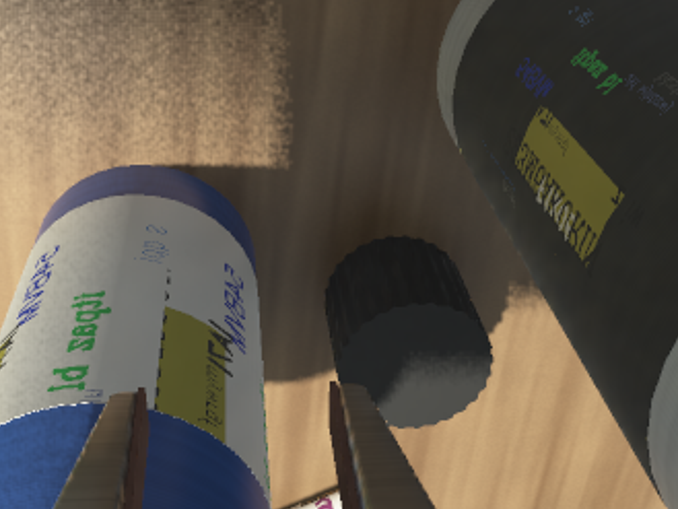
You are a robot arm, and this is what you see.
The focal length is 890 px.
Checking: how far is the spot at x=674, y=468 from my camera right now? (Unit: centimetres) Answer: It's roughly 9.2 centimetres from the lens.
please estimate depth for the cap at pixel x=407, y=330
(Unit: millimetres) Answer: It's roughly 184 millimetres from the lens.
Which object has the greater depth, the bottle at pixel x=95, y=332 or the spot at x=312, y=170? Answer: The spot at x=312, y=170.
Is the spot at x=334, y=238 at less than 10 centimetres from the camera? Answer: No
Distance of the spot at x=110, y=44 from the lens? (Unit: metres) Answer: 0.176 metres.
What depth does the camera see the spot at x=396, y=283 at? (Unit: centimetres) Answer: I'd say 18.9 centimetres.
